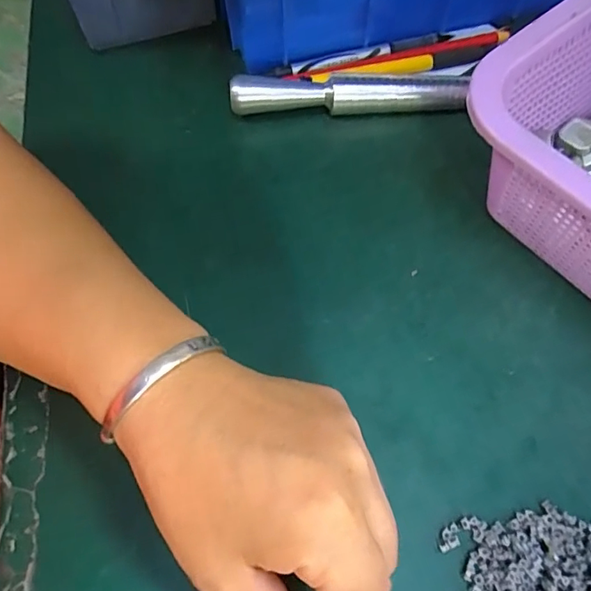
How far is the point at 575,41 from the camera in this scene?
0.751 ft

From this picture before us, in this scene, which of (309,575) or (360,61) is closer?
(309,575)

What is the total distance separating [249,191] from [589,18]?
186 mm

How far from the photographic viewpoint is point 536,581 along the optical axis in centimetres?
19.1

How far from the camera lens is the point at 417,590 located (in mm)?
196

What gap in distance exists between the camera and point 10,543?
203 mm

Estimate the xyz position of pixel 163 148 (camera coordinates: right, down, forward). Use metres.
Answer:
(-0.082, -0.091, 0.304)

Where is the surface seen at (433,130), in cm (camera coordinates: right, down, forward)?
(8.5, -10.2, 30.2)

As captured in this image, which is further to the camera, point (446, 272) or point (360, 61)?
point (360, 61)

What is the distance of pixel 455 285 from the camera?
25.4cm

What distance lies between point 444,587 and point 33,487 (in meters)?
0.177

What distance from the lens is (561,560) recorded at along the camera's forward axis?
0.639ft

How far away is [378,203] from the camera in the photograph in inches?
10.83

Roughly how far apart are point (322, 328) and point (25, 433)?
0.145 metres

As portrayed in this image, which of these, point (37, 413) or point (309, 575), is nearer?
point (309, 575)

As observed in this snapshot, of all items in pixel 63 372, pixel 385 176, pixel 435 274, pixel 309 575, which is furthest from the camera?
pixel 385 176

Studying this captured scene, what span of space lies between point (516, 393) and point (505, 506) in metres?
0.050

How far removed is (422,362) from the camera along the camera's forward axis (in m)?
0.235

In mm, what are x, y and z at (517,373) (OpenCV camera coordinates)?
(105, 37, 232)

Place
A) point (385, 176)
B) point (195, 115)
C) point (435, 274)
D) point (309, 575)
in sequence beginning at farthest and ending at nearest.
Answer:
point (195, 115) > point (385, 176) > point (435, 274) > point (309, 575)

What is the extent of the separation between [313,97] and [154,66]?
12.0 cm

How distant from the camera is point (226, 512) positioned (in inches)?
5.84

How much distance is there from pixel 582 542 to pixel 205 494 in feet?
0.514
